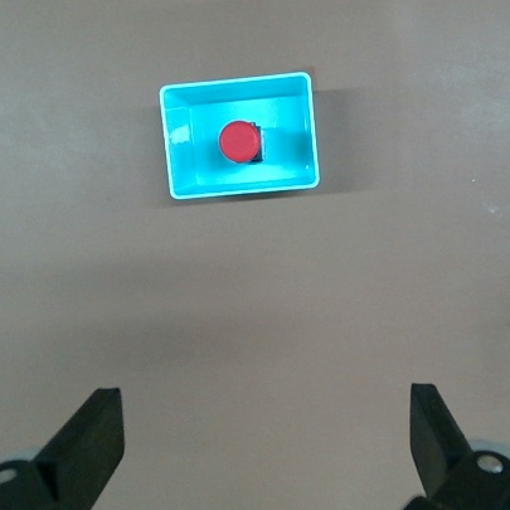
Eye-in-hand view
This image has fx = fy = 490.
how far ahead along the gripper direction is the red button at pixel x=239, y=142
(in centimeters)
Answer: 30.3 cm
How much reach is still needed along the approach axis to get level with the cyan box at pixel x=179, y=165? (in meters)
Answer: 0.342 m
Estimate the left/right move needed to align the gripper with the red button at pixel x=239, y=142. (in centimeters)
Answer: 4.6 cm to the left
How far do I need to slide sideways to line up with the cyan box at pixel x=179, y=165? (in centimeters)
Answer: 11.3 cm to the left
